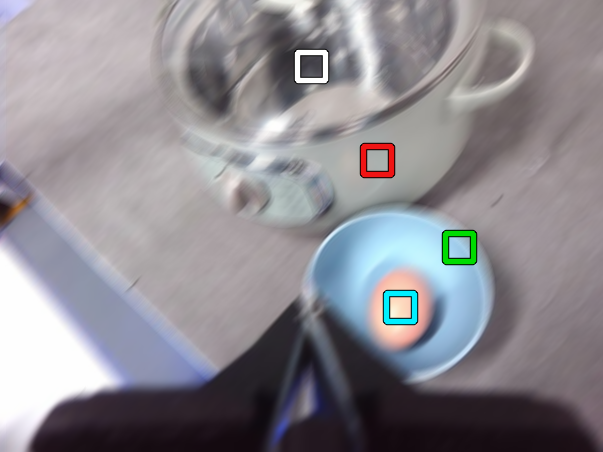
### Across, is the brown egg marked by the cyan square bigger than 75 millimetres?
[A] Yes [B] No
[B]

